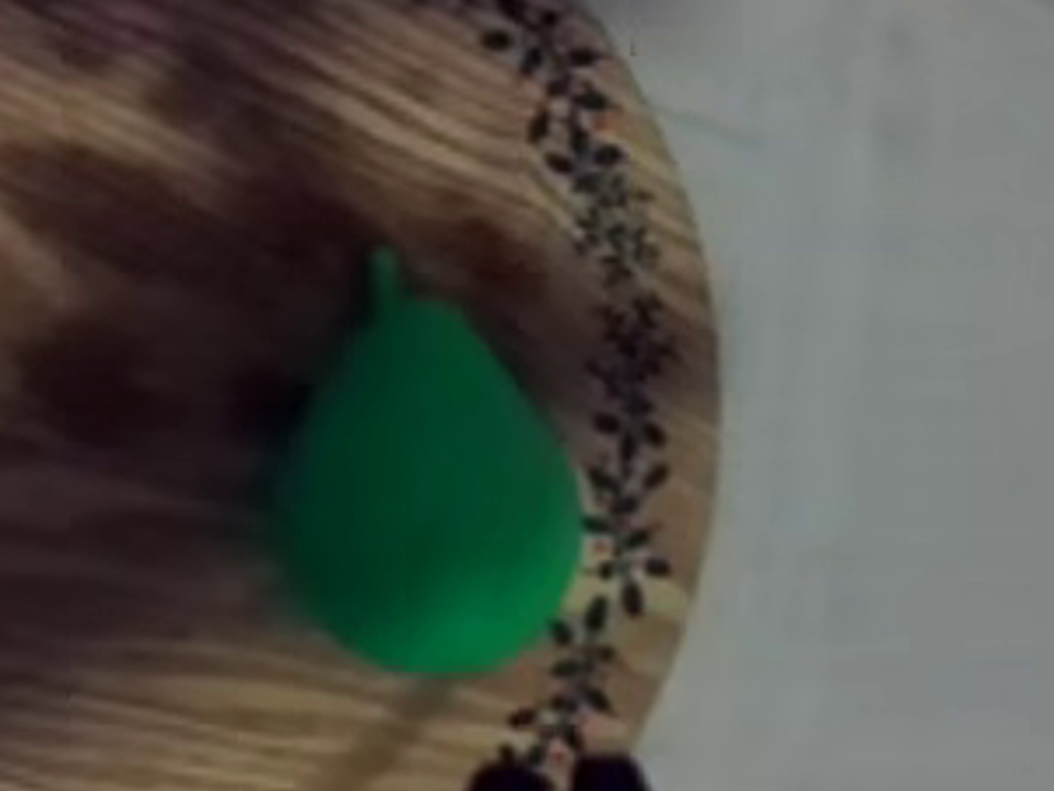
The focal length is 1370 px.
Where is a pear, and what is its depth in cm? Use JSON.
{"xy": [421, 502], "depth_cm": 25.9}
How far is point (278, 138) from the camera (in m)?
0.288
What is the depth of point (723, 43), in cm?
32.2
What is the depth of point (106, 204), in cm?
27.7
